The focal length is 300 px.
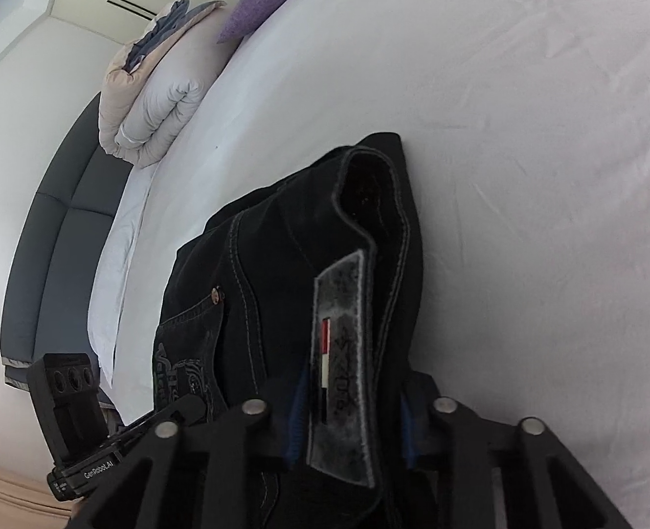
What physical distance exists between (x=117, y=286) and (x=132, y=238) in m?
0.200

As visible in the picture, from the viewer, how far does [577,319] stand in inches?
2.86

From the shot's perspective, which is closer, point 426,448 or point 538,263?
point 426,448

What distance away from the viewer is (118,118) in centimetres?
81.7

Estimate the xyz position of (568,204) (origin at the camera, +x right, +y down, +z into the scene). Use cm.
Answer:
(9.0, -2.3, 8.3)

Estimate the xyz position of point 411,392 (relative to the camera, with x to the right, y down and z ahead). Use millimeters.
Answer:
(26, 39, 83)

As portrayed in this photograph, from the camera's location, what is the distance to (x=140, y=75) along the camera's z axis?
71.8cm

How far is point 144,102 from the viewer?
78.4cm

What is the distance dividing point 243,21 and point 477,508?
3.675 feet

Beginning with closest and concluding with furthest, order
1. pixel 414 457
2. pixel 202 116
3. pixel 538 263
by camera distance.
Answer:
pixel 414 457 → pixel 538 263 → pixel 202 116

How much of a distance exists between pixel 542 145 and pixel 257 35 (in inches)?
34.80

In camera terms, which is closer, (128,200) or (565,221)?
(565,221)

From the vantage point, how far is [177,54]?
2.436 feet

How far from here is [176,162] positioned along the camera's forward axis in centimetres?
70.9

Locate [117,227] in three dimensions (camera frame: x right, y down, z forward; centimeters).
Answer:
(-93.4, -17.0, 110.7)

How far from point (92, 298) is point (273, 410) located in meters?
1.345

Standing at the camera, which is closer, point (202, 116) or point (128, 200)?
point (202, 116)

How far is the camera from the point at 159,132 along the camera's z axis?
93.4 centimetres

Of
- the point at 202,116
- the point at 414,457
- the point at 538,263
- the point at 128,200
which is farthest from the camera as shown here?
the point at 128,200

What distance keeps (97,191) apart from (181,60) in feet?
2.922

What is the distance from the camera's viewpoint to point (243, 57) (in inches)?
24.75

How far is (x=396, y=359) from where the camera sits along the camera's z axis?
97 millimetres

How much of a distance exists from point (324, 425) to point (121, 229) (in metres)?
1.348
